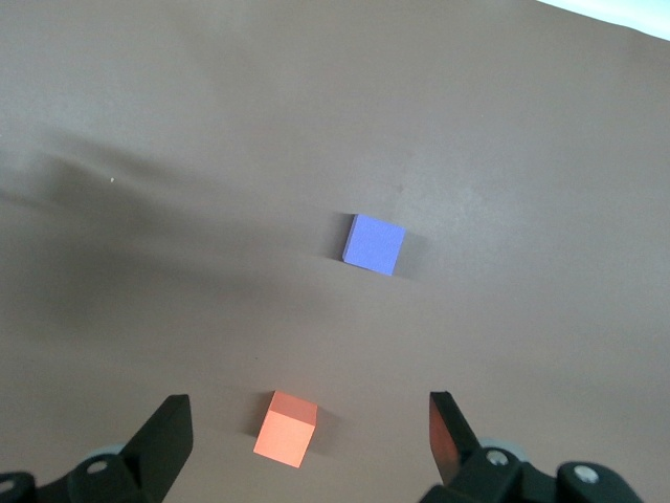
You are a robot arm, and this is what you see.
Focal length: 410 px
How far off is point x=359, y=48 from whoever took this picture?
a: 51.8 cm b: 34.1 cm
a
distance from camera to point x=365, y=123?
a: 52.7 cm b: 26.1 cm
a
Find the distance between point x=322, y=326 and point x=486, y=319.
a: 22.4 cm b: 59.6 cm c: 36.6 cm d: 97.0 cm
a
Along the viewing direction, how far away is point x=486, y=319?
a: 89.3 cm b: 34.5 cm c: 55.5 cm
c
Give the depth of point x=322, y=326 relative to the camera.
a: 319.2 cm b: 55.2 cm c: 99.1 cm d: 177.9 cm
b
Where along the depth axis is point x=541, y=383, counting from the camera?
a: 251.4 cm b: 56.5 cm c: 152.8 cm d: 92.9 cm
b
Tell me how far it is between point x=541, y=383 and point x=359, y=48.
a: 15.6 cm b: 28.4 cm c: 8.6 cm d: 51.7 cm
d
